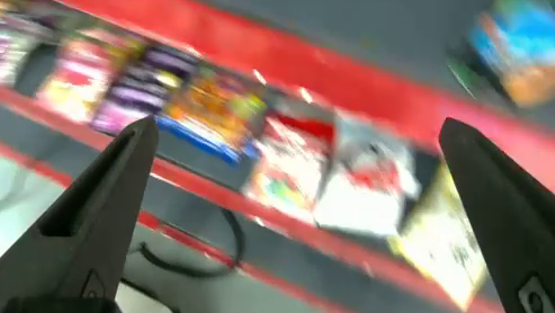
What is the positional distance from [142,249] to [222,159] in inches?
20.56

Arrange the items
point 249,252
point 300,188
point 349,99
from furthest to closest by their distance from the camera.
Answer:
1. point 249,252
2. point 300,188
3. point 349,99

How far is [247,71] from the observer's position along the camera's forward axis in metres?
0.281

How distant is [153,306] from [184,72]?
1.725 feet

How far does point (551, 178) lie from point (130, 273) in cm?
101.6

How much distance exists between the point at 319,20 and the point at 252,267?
81.8cm

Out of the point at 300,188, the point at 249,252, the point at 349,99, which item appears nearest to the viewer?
the point at 349,99

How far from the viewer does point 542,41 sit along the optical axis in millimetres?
198

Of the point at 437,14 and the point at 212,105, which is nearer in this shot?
the point at 437,14

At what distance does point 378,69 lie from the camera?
0.251 m

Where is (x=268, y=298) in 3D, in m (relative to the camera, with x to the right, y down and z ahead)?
(-0.026, 0.389, 1.029)

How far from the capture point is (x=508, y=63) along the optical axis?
219mm

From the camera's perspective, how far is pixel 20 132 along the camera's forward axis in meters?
1.062

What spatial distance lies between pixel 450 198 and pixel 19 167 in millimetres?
1216

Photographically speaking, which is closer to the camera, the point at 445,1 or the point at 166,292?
the point at 445,1

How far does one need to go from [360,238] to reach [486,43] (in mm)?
448

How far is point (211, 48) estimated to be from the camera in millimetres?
280

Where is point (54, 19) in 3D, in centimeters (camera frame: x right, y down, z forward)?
(-46.8, -28.7, 75.4)

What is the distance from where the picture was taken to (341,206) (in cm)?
62.7

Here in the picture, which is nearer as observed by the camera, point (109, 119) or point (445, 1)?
point (445, 1)

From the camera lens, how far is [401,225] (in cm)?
62.7

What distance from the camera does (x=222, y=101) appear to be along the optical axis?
0.670m

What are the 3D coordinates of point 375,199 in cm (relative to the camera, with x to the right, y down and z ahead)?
(16.3, 7.2, 62.7)
